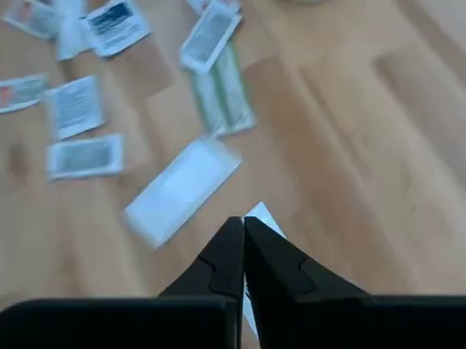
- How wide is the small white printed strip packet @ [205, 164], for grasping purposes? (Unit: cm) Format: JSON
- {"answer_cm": 4.0}
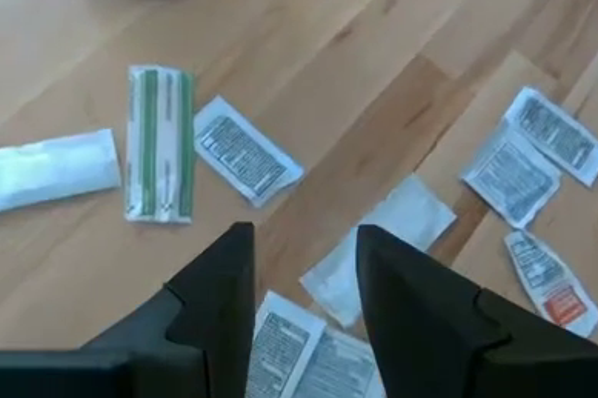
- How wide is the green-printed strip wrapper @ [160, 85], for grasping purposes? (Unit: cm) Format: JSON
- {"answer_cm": 3.4}
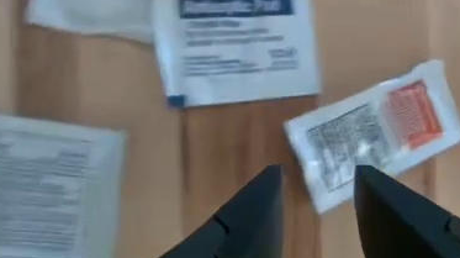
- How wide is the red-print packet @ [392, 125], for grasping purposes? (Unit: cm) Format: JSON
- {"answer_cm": 3.1}
